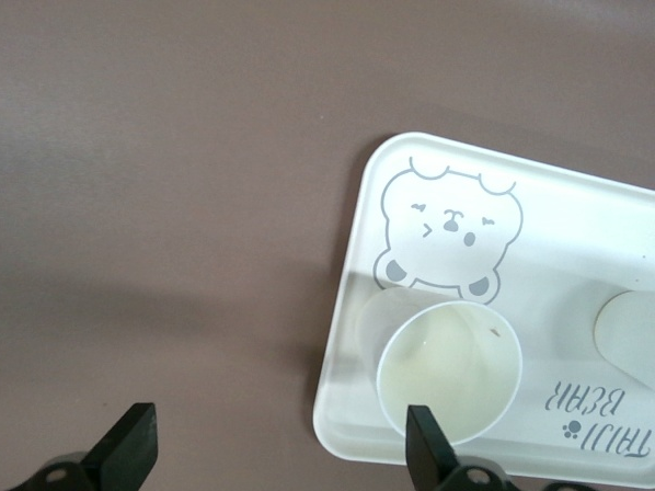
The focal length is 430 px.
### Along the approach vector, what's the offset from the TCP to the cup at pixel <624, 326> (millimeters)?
I'd say 135 millimeters.

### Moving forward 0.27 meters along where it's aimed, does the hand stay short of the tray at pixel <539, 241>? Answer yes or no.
No.

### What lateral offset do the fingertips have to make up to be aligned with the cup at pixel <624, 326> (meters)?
Around 0.234 meters right.

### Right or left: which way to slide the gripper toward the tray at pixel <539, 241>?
Right, that's it.

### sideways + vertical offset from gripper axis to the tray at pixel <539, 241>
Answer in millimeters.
Go 173 millimeters right and 69 millimeters up.

